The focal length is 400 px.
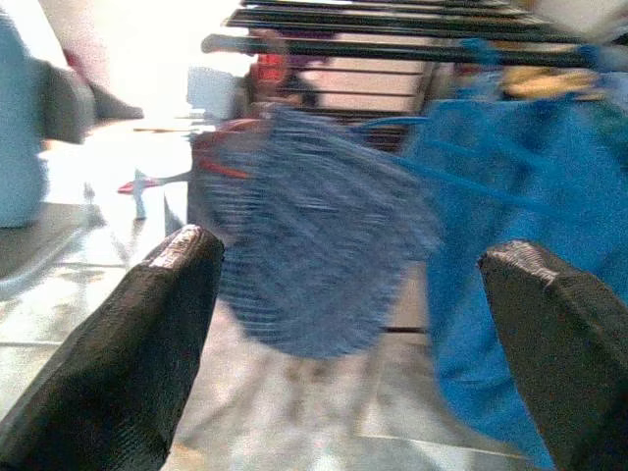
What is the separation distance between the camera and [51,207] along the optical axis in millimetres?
904

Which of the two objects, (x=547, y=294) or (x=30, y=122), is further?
(x=30, y=122)

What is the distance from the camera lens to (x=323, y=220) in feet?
1.640

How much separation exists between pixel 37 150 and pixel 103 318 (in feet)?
3.115

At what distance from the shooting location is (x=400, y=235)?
43.9 cm

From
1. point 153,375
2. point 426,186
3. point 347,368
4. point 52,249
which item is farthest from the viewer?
point 347,368

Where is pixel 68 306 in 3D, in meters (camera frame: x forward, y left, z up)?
(1.133, 0.711, -0.219)

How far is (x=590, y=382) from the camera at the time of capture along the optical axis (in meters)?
0.065

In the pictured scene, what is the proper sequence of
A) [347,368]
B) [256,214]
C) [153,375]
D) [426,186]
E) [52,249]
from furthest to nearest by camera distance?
[347,368] → [52,249] → [256,214] → [426,186] → [153,375]

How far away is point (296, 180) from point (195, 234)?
1.338ft

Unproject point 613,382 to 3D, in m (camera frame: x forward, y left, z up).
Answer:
(0.062, -0.047, -0.024)

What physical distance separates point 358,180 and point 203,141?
0.253 m

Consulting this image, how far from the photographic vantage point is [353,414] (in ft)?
2.929

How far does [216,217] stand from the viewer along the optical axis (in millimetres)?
583

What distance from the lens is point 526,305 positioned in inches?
3.20

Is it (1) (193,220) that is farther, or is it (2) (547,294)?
(1) (193,220)

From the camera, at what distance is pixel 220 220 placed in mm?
581

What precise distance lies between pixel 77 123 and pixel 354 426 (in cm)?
88.5

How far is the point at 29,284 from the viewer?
72.4 centimetres

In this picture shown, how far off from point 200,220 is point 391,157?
12.37 inches

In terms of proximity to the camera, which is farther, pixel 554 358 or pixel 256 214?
pixel 256 214

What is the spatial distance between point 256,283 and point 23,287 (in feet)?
1.491

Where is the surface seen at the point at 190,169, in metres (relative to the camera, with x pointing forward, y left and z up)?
(0.588, 0.185, 0.091)
